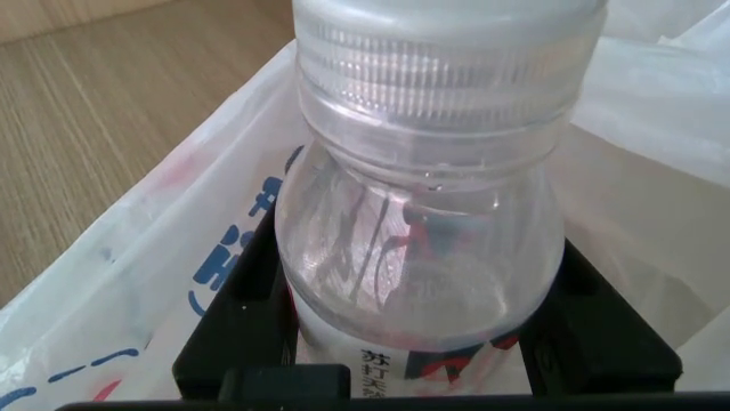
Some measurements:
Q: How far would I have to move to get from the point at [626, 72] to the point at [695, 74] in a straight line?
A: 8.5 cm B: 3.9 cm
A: B
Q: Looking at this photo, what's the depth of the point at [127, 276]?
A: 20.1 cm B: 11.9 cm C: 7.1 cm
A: A
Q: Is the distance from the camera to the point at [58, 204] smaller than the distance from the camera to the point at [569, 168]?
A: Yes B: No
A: A
